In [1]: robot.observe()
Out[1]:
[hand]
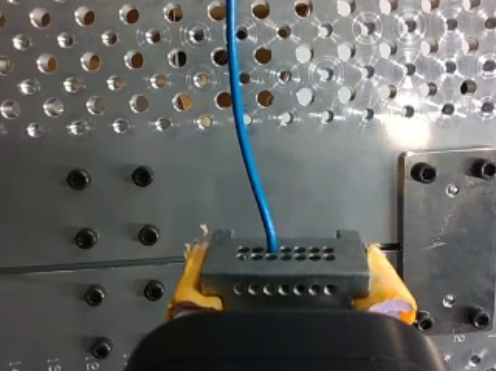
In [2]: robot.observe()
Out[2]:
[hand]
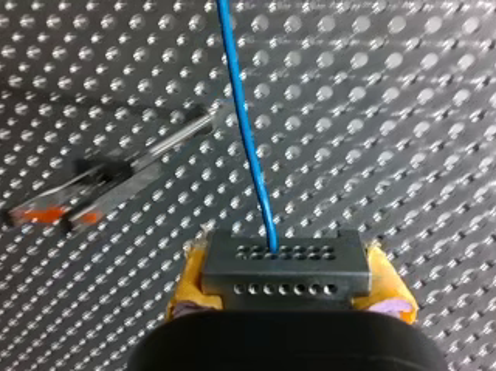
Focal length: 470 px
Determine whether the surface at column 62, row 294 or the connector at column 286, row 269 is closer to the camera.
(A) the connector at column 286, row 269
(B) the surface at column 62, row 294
A
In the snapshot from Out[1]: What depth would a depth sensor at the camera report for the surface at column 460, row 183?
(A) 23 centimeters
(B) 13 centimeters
A
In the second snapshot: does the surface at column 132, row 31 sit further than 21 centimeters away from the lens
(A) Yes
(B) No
A
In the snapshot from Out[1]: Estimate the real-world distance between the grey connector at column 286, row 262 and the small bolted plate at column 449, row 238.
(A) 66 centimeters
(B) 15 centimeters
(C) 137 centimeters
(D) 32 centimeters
B
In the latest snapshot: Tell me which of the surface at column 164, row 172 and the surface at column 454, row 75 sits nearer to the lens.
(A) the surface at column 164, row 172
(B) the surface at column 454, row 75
B
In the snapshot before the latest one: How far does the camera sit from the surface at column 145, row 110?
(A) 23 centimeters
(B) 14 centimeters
A
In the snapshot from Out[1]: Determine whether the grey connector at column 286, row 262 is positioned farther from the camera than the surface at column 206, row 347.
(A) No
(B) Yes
B
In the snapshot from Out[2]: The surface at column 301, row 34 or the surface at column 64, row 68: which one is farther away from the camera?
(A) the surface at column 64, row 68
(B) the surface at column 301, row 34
A
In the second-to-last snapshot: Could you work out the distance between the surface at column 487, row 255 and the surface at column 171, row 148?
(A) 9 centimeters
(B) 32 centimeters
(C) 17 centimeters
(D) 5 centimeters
C
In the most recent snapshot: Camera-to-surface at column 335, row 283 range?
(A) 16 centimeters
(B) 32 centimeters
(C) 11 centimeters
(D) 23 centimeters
C
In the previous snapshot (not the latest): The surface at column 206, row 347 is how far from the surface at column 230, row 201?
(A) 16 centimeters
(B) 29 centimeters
A
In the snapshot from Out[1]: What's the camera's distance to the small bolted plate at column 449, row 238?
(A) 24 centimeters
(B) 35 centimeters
A
